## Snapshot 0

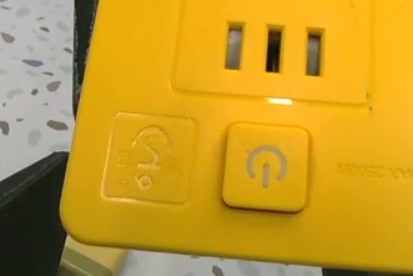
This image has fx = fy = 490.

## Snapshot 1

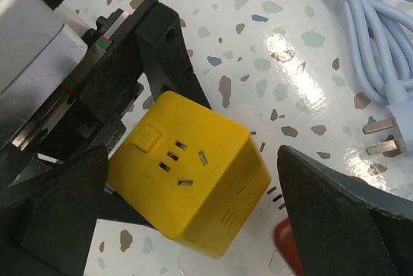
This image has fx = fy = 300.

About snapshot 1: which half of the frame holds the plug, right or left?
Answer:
Right.
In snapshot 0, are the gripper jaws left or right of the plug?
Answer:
Left.
